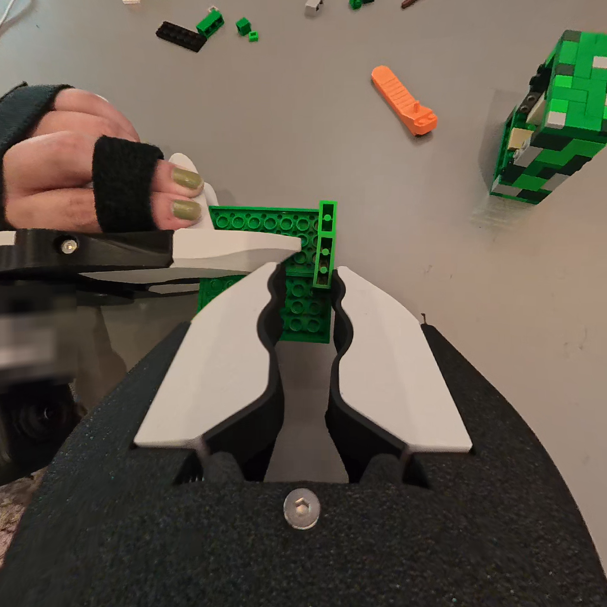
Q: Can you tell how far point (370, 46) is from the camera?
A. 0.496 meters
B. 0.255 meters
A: B.
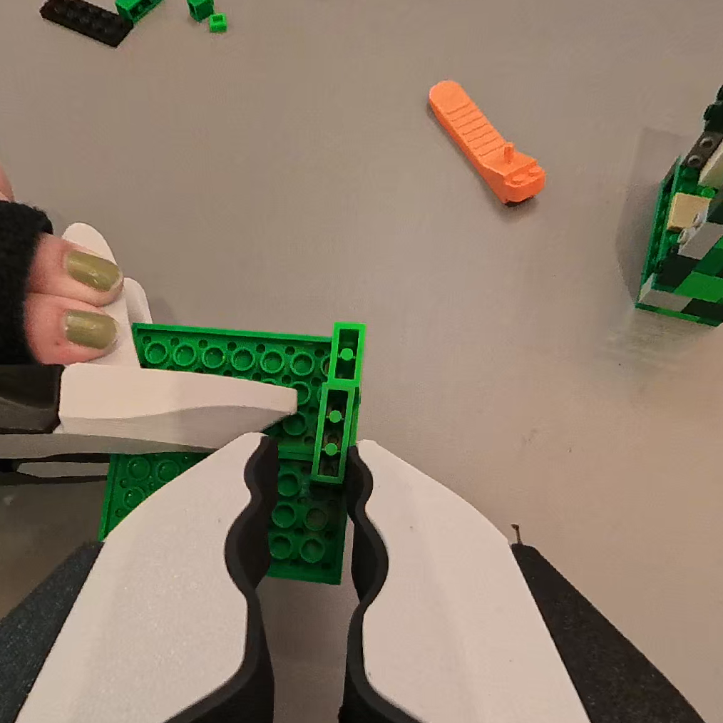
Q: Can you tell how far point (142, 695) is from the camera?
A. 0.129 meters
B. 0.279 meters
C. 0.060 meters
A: C.
